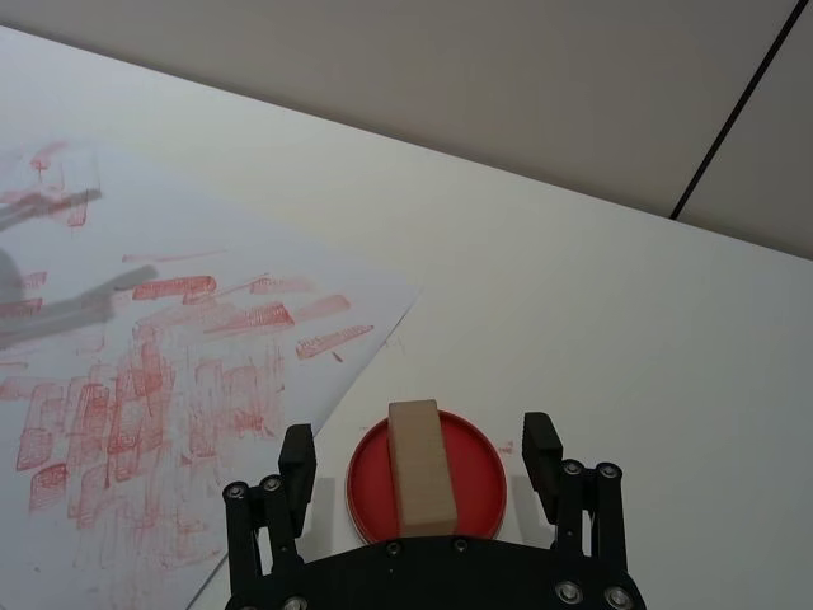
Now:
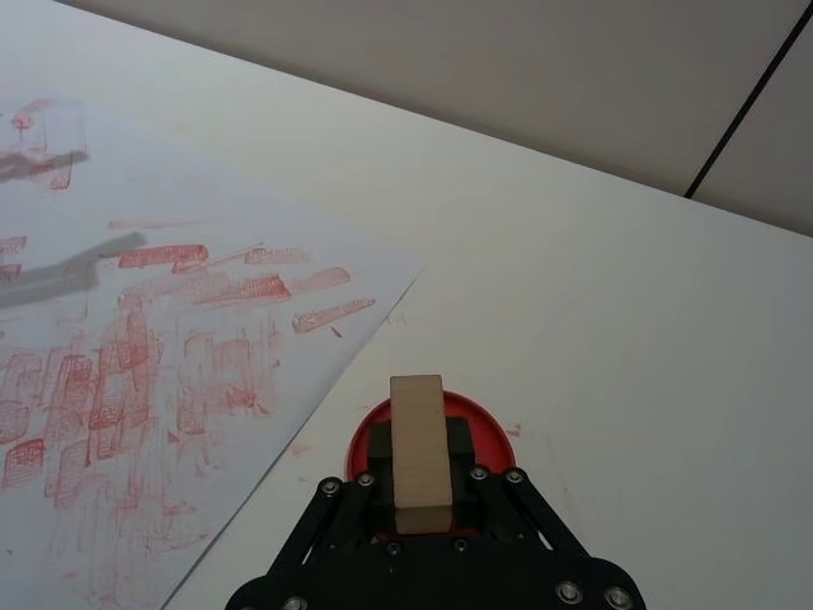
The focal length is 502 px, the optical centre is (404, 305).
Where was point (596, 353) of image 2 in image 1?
[585, 372]
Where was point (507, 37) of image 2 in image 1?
[495, 72]
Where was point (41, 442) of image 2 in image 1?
[63, 467]
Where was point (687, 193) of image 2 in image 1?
[673, 215]
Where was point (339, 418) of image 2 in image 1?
[341, 439]
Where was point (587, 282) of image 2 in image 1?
[576, 303]
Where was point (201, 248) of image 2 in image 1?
[209, 279]
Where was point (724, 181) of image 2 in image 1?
[707, 202]
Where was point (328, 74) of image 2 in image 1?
[327, 108]
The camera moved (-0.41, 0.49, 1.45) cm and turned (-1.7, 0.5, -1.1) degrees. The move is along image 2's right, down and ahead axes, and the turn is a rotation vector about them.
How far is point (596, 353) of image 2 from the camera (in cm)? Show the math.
Same point in image 1: (585, 372)
Lens distortion: small
With the camera's turn undone = (585, 372) rotated by (1.7, -0.5, 1.1) degrees = (578, 360)
Shift in x = 578 − 596 = -18 px
Pixels from centre = 578 − 404 = 174 px
Depth = (focal length × move right − pixels from centre × move ahead) / shift = (502 × (-0.41) − 174 × 1.45) / (-18) = (-205.82 − 252.3) / (-18) = -458.12 / (-18) = 25.5 cm
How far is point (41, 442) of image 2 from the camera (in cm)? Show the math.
Same point in image 1: (63, 467)
Lens distortion: small
With the camera's turn undone = (63, 467) rotated by (1.7, -0.5, 1.1) degrees = (57, 445)
Shift in x = 57 − 41 = 16 px
Pixels from centre = 57 − 404 = -347 px
Depth = (focal length × move right − pixels from centre × move ahead) / shift = (502 × (-0.41) − (-347) × 1.45) / 16 = (-205.82 − (-503.15)) / 16 = 297.33 / 16 = 18.6 cm
